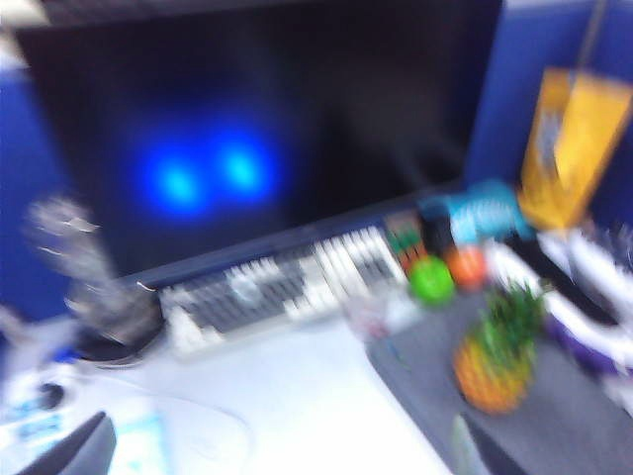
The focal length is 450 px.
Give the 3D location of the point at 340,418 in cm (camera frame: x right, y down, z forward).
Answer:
(2.4, 27.6, 69.3)

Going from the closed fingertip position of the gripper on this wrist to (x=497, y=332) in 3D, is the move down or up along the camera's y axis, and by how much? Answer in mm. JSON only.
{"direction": "down", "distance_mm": 88}

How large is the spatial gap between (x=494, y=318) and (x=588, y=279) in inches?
12.11

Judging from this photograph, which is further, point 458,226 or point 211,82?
point 458,226

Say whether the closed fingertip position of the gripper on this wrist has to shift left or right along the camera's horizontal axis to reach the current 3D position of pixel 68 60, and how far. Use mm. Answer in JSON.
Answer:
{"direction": "left", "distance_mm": 254}

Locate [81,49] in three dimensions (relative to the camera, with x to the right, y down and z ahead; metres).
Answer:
(-0.249, -0.193, 0.462)

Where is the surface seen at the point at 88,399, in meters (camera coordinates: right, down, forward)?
(-0.377, 0.256, 0.720)

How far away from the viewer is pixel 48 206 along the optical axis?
2.047ft

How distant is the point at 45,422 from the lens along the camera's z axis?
2.148ft

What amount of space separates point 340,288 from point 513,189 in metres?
0.52

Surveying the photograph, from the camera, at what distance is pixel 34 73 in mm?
458

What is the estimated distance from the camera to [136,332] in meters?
0.78

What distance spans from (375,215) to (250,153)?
27.8cm

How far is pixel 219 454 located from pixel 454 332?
1.401 ft

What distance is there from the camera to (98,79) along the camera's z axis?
1.597ft

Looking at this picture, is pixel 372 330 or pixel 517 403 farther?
pixel 372 330

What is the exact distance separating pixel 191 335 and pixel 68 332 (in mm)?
224

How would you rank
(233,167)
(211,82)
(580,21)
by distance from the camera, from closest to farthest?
(211,82), (233,167), (580,21)

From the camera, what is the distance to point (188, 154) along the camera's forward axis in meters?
0.58

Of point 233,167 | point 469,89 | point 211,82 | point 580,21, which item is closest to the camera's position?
point 211,82

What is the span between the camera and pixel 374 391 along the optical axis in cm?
72.8

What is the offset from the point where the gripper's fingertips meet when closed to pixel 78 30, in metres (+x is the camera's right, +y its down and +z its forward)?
(-0.236, -0.246, 0.354)

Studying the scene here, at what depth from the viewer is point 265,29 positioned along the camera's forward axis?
1.726 feet

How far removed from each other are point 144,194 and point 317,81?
273 mm

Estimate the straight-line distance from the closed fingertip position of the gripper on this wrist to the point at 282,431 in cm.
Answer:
63.7

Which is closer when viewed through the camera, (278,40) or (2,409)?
(278,40)

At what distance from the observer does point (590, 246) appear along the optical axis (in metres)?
0.82
